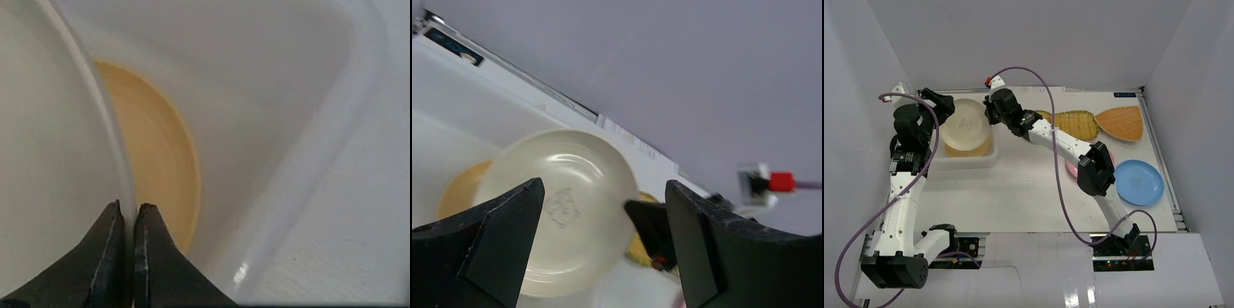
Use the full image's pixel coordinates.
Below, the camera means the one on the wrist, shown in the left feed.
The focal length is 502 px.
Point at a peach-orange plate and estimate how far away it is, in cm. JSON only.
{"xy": [160, 154], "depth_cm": 34.9}
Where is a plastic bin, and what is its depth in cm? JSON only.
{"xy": [326, 89], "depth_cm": 23.0}
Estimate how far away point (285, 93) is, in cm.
35.0
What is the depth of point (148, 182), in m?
0.345
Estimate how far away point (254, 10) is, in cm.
27.2
